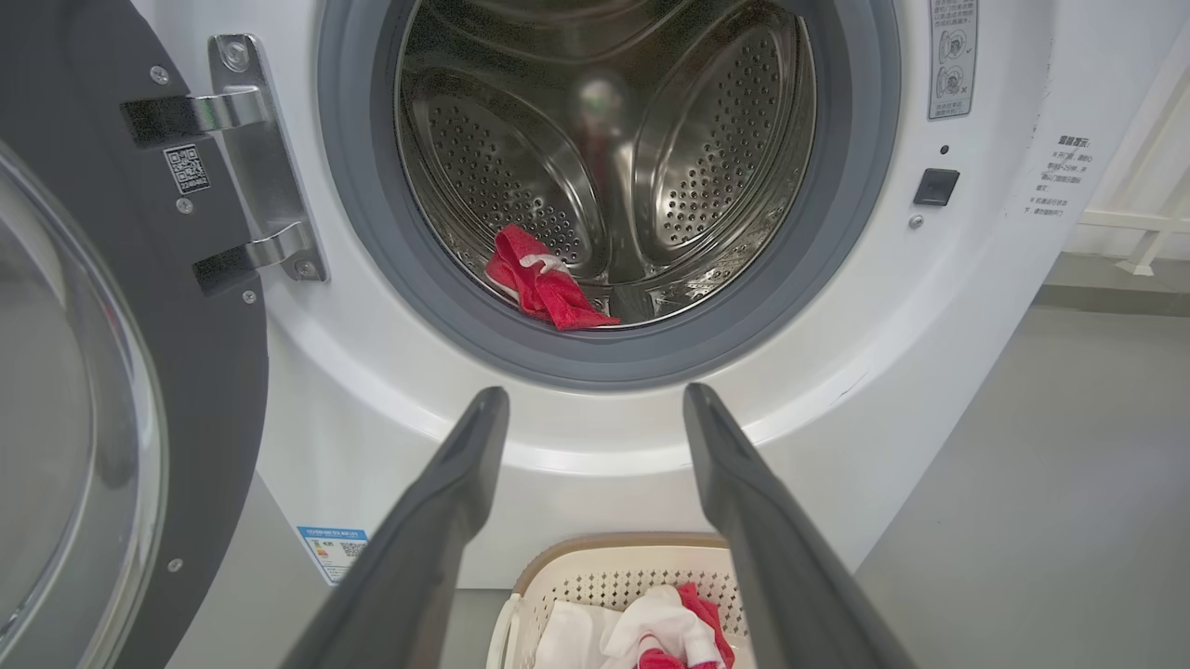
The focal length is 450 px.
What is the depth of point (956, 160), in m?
0.261
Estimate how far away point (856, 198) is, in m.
0.273
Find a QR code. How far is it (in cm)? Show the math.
Location: (186, 169)
Endpoints: (179, 147), (195, 190)
Size in pixels = sqrt((195 - 179)^2 + (190 - 147)^2) = 46 px
Real size ≈ 2.0 cm
Distance = focal length * real size / size in pixels = 450 * 2.0 / 46 = 19.6 cm
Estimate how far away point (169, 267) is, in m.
0.202
